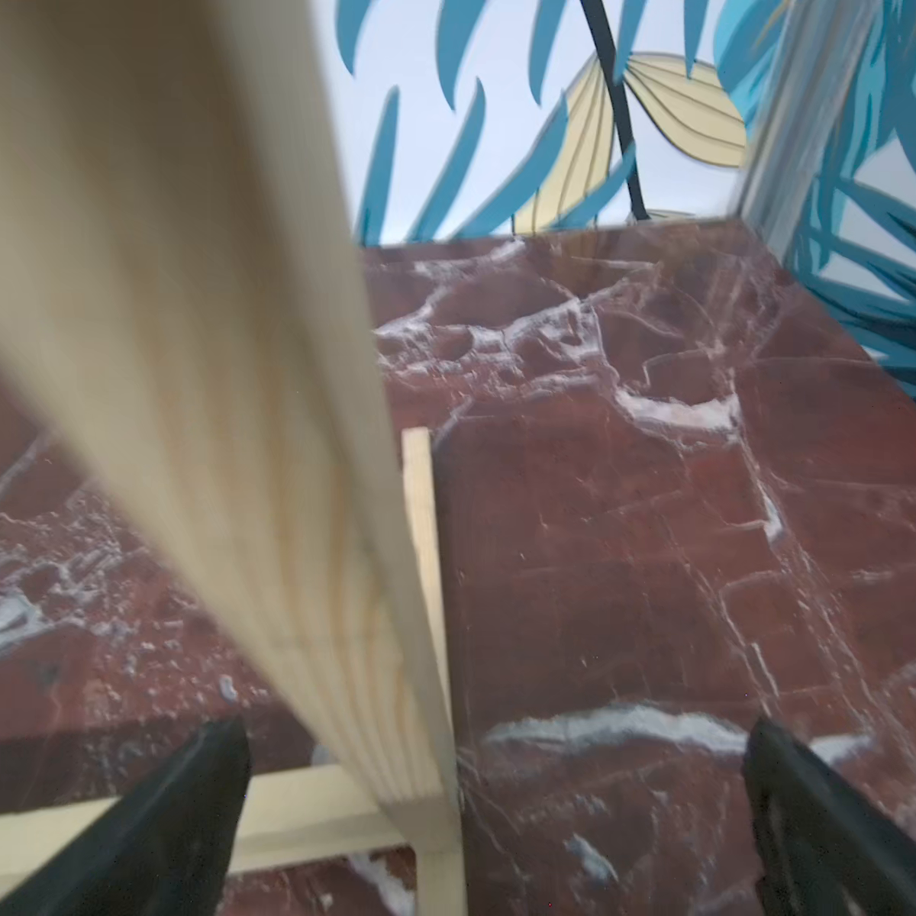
the stem at (609, 55) from gripper fingertips = 16 inches
